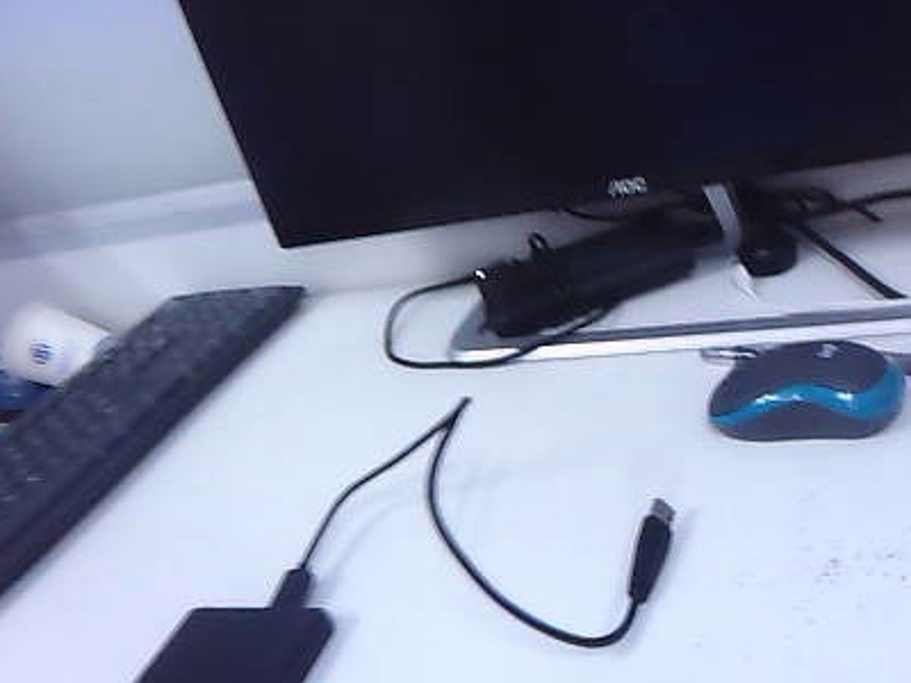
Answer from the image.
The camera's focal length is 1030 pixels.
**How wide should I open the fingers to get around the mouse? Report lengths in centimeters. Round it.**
5 centimeters

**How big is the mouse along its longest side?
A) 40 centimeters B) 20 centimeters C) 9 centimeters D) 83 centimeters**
C)

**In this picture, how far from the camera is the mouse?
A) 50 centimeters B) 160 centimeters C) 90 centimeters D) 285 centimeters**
A)

